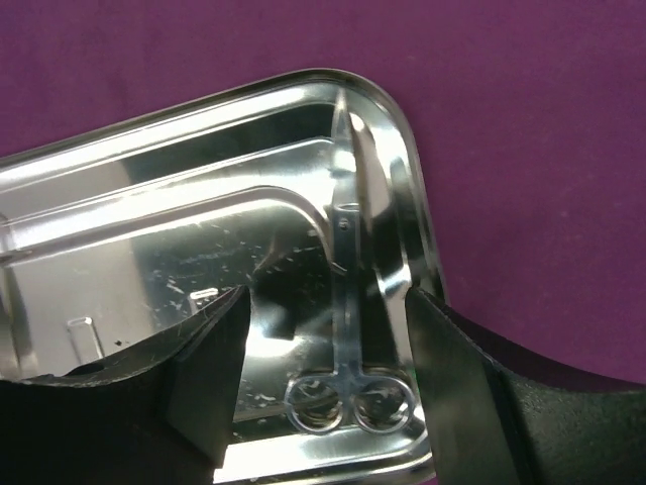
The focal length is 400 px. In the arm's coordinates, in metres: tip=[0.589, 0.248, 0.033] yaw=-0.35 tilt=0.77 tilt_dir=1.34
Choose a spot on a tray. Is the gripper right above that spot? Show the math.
Tray: at (144, 216)
Going straight down, the gripper lands at: (328, 294)
Gap right in the image: about -0.072 m
Gap up in the image: about 0.029 m
Image right, in the arm's axes = (cos(yaw), sin(yaw)) = (cos(-0.35), sin(-0.35)) = (0.939, -0.343)
Image up, in the arm's axes = (-sin(yaw), cos(yaw)) = (0.343, 0.939)
Move = gap right * image right + gap up * image up = -0.072 * (0.939, -0.343) + 0.029 * (0.343, 0.939) = (-0.058, 0.052) m
New position = tip + move = (0.589, 0.248) + (-0.058, 0.052) = (0.531, 0.300) m
Distance to move = sqrt((-0.058)^2 + 0.052^2) = 0.078 m
Lined up (within 0.02 m)? 0.078 >= 0.02, so no
